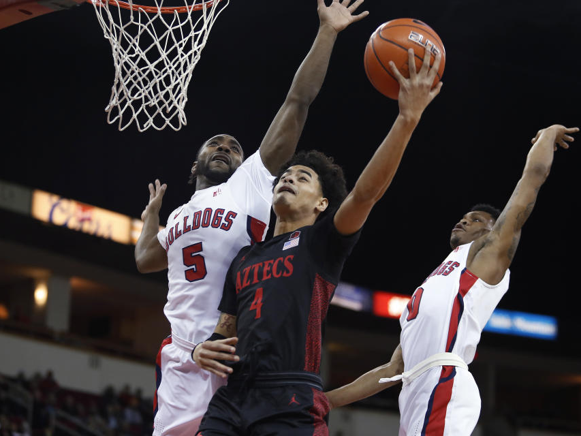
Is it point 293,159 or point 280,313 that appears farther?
point 293,159

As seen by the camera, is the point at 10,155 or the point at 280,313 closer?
the point at 280,313

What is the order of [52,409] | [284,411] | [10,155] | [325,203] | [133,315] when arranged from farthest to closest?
[133,315] → [10,155] → [52,409] → [325,203] → [284,411]

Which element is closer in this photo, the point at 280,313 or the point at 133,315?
the point at 280,313

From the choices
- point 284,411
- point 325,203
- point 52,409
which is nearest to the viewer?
point 284,411

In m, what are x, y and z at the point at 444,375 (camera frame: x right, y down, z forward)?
(0.70, 0.72, 3.68)

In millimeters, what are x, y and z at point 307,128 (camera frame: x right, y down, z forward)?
(313, -1644, 14804)

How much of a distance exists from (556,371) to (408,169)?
11.0 m

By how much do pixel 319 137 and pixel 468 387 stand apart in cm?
1181

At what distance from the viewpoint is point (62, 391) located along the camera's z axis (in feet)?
54.3

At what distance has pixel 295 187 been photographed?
10.8 ft

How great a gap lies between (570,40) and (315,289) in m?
10.8

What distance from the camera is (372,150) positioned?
15650mm

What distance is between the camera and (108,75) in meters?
14.1

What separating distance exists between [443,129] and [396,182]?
250 cm

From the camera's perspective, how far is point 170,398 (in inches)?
136

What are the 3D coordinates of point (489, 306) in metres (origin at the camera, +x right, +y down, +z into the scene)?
(0.97, 0.43, 3.91)

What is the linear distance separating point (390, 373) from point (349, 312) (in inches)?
680

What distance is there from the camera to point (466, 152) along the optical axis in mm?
16143

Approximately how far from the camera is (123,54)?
4.46m

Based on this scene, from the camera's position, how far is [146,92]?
4476 mm

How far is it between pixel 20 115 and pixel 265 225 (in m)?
13.7

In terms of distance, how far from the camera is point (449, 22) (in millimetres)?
12366
